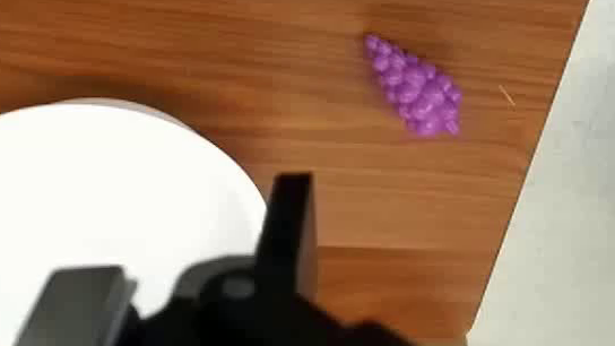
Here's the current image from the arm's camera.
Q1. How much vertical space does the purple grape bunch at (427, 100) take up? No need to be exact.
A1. 4cm.

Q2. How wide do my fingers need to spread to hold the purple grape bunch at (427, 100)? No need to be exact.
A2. 3cm.

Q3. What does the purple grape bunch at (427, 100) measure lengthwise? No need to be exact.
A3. 7cm.

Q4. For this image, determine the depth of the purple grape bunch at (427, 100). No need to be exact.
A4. 50cm.

